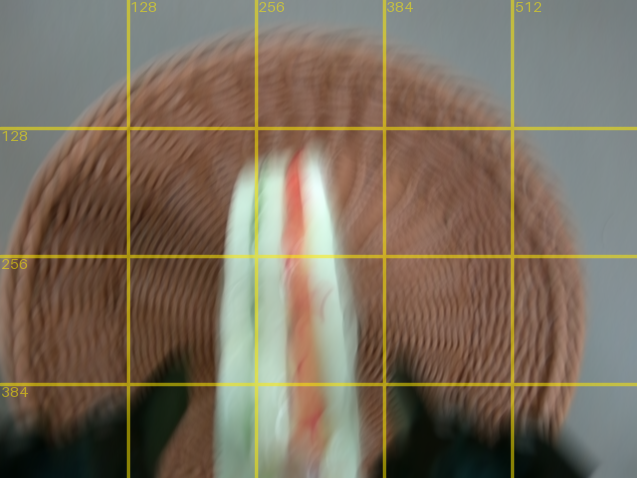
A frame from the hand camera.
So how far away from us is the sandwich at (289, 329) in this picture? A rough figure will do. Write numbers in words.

fourteen centimetres

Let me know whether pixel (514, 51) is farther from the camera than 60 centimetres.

no

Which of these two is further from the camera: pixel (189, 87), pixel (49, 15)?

pixel (49, 15)

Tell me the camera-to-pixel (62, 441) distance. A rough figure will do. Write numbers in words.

eleven centimetres

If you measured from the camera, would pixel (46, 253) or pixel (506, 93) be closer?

pixel (46, 253)

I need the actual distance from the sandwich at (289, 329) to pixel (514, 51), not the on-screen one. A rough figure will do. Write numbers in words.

twenty-two centimetres

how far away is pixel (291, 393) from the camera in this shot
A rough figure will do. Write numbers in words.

thirteen centimetres

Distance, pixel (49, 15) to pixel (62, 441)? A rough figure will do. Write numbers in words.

twenty-four centimetres

